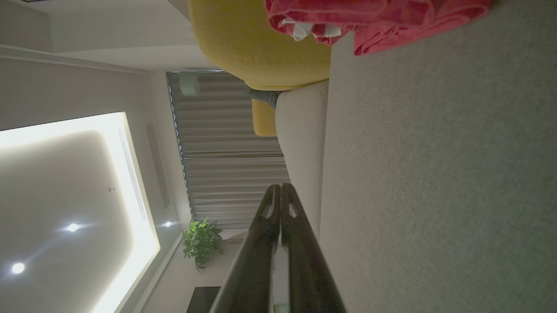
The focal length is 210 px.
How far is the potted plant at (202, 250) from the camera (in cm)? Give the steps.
Actual span ≈ 77.7 cm
Edge pixels: (201, 221), (203, 269)
Span in pixels = √((203 - 201)² + (269 - 221)²) = 48 px
Distance = focal length · actual span / span in pixels = 210 · 77.7 / 48 = 339.9 cm
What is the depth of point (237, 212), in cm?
439.4
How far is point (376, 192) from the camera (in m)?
0.216
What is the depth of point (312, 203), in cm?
74.4
